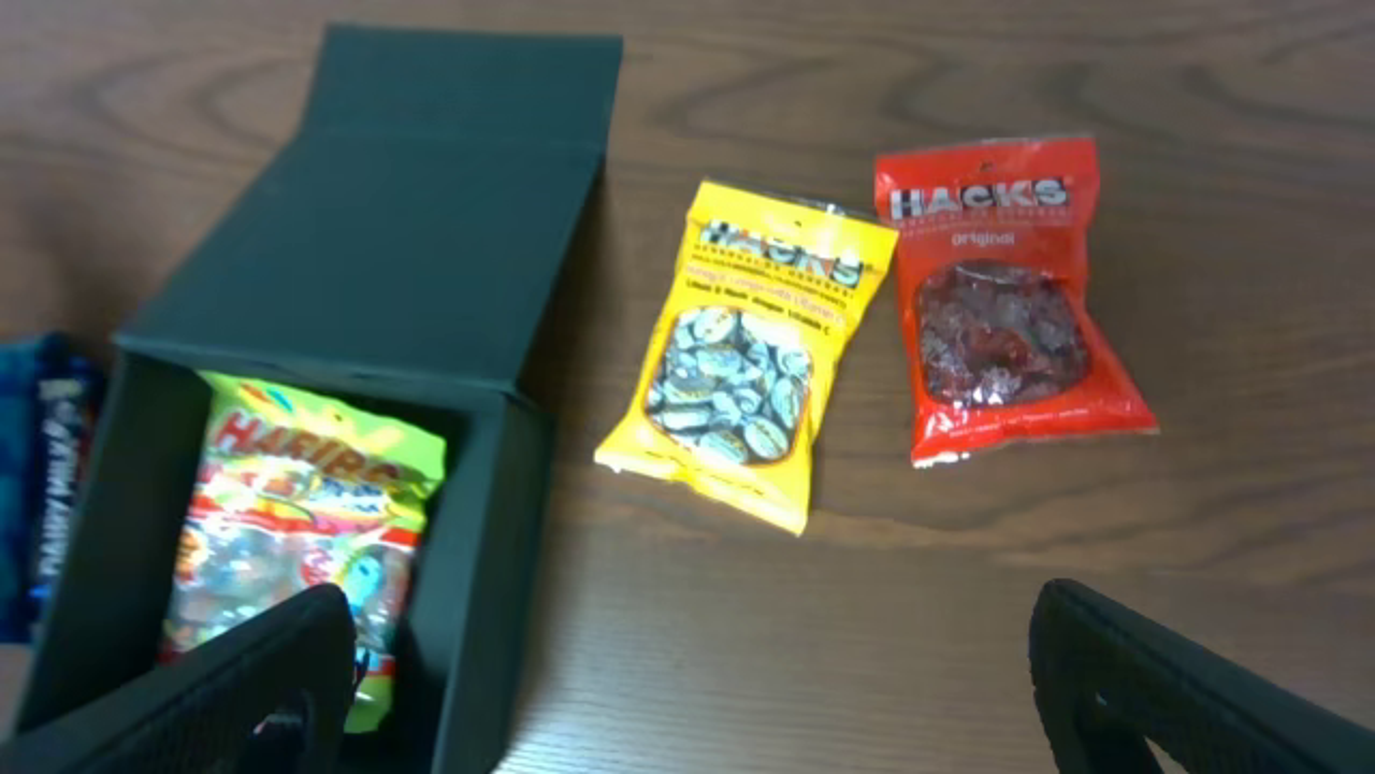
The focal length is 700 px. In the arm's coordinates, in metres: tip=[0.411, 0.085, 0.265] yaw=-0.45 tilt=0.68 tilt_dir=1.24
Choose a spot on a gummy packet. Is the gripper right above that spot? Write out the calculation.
Gummy packet: pixel (323, 474)
Going straight down, the gripper lands at: (731, 579)
Gap right in the image: about -0.209 m
Gap up in the image: about 0.050 m
Image right, in the arm's axes = (cos(yaw), sin(yaw)) = (cos(-0.45), sin(-0.45)) = (0.900, -0.435)
Image up, in the arm's axes = (-sin(yaw), cos(yaw)) = (0.435, 0.900)
Move = gap right * image right + gap up * image up = -0.209 * (0.900, -0.435) + 0.050 * (0.435, 0.900) = (-0.166, 0.136) m
Target = tip + move = (0.411, 0.085) + (-0.166, 0.136) = (0.245, 0.221) m
Distance to move = sqrt((-0.166)^2 + 0.136^2) = 0.215 m
Lined up (within 0.02 m)? 0.215 >= 0.02, so no
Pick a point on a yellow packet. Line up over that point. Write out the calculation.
Yellow packet: pixel (780, 269)
Going straight down, the gripper lands at: (731, 579)
Gap right in the image: about 0.029 m
Gap up in the image: about 0.159 m
Image right, in the arm's axes = (cos(yaw), sin(yaw)) = (cos(-0.45), sin(-0.45)) = (0.900, -0.435)
Image up, in the arm's axes = (-sin(yaw), cos(yaw)) = (0.435, 0.900)
Move = gap right * image right + gap up * image up = 0.029 * (0.900, -0.435) + 0.159 * (0.435, 0.900) = (0.095, 0.130) m
Target = tip + move = (0.411, 0.085) + (0.095, 0.130) = (0.506, 0.215) m
Distance to move = sqrt(0.095^2 + 0.130^2) = 0.161 m
Lined up before the move (within 0.02 m)? 0.161 >= 0.02, so no
